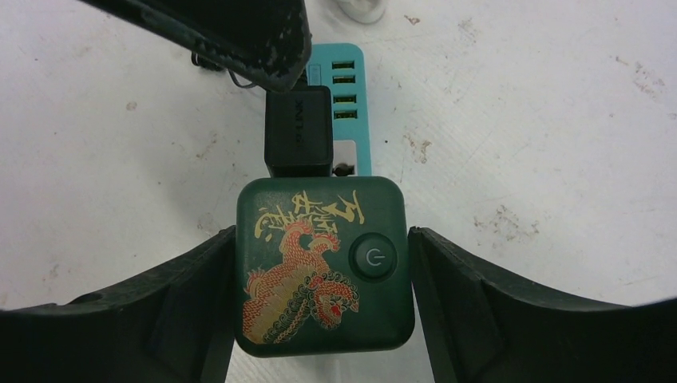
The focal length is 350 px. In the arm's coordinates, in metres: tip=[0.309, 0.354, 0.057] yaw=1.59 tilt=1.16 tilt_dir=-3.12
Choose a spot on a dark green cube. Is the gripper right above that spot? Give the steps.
Dark green cube: at (325, 299)
Where the gripper would land: (328, 233)
Error right in the picture ≈ 0.001 m
Error up in the picture ≈ -0.026 m
Picture right, in the arm's axes = (cos(yaw), sin(yaw)) = (cos(1.59), sin(1.59)) = (-0.019, 1.000)
Picture up, in the arm's axes = (-sin(yaw), cos(yaw)) = (-1.000, -0.019)
Move = error right · picture right + error up · picture up = 0.001 · (-0.019, 1.000) + (-0.026) · (-1.000, -0.019) = (0.026, 0.001) m
New position = tip + move = (0.309, 0.354) + (0.026, 0.001) = (0.335, 0.355) m
Distance to move = √(0.026² + 0.001²) = 0.026 m
Lined up (within 0.02 m)? 0.026 ≥ 0.02, so no
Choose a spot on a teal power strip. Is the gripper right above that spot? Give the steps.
Teal power strip: at (334, 69)
Where the gripper would land: (328, 233)
Error right in the picture ≈ 0.003 m
Error up in the picture ≈ 0.097 m
Picture right, in the arm's axes = (cos(yaw), sin(yaw)) = (cos(1.59), sin(1.59)) = (-0.019, 1.000)
Picture up, in the arm's axes = (-sin(yaw), cos(yaw)) = (-1.000, -0.019)
Move = error right · picture right + error up · picture up = 0.003 · (-0.019, 1.000) + 0.097 · (-1.000, -0.019) = (-0.097, 0.001) m
New position = tip + move = (0.309, 0.354) + (-0.097, 0.001) = (0.212, 0.355) m
Distance to move = √((-0.097)² + 0.001²) = 0.097 m
Lined up (within 0.02 m)? 0.097 ≥ 0.02, so no
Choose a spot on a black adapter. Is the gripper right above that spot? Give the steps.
Black adapter: at (299, 131)
Where the gripper would land: (328, 233)
Error right in the picture ≈ -0.010 m
Error up in the picture ≈ 0.035 m
Picture right, in the arm's axes = (cos(yaw), sin(yaw)) = (cos(1.59), sin(1.59)) = (-0.019, 1.000)
Picture up, in the arm's axes = (-sin(yaw), cos(yaw)) = (-1.000, -0.019)
Move = error right · picture right + error up · picture up = -0.010 · (-0.019, 1.000) + 0.035 · (-1.000, -0.019) = (-0.035, -0.011) m
New position = tip + move = (0.309, 0.354) + (-0.035, -0.011) = (0.274, 0.343) m
Distance to move = √((-0.035)² + (-0.011)²) = 0.037 m
Lined up (within 0.02 m)? 0.037 ≥ 0.02, so no
